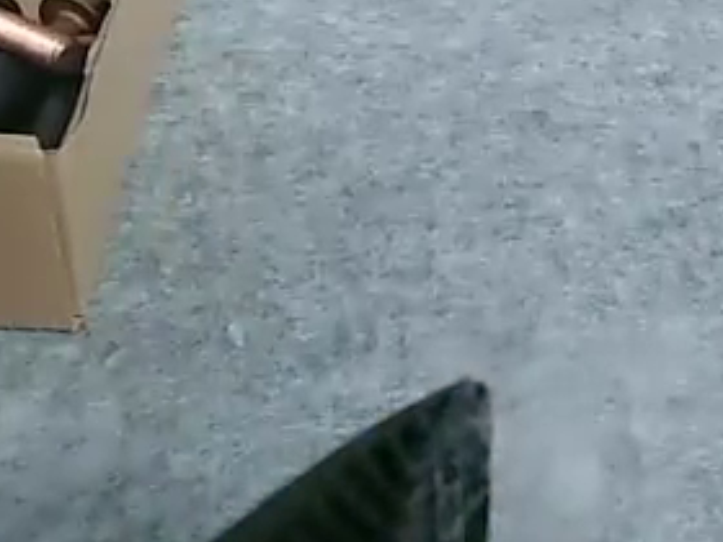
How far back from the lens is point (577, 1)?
~36.6 centimetres

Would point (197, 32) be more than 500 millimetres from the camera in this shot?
nope

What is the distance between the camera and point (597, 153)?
~31.3 centimetres

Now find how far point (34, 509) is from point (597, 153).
~16.4 centimetres

